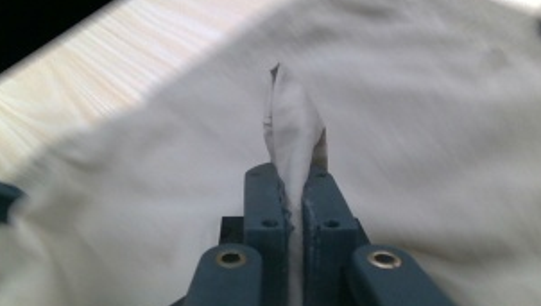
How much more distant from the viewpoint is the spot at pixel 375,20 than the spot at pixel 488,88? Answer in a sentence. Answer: The extra depth of the spot at pixel 375,20 over the spot at pixel 488,88 is 4.6 cm.
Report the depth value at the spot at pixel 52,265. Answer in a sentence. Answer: The estimated depth of the spot at pixel 52,265 from the camera is 18.7 cm.
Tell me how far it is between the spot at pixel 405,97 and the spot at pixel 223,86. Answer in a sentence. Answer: A string stretched from the spot at pixel 405,97 to the spot at pixel 223,86 would measure 10.7 cm.
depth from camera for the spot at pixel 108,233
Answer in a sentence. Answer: In camera coordinates, the spot at pixel 108,233 has a depth of 19.3 cm.
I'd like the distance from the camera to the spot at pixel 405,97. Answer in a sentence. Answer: The photo places the spot at pixel 405,97 at a depth of 19.9 cm.
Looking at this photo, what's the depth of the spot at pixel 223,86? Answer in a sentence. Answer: Measured from the camera, the spot at pixel 223,86 is 24.3 cm away.
